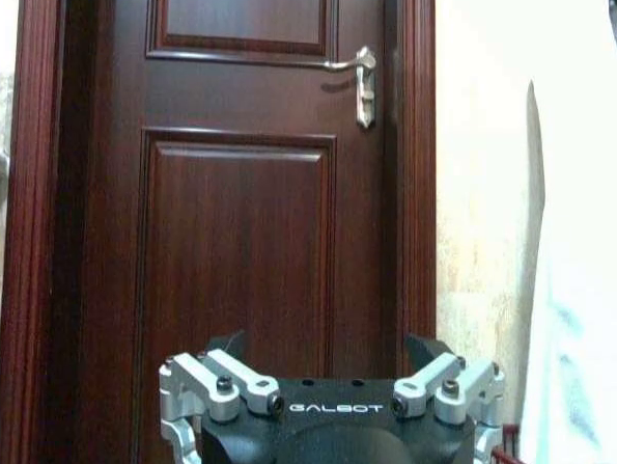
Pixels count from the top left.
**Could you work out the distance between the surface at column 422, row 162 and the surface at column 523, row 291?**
11.4 inches

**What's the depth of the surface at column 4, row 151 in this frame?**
24.8 inches

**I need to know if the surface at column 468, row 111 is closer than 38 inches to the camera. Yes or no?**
yes

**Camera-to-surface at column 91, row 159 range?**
29.1 inches

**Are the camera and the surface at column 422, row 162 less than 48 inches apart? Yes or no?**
yes

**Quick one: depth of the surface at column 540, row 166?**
27.9 inches

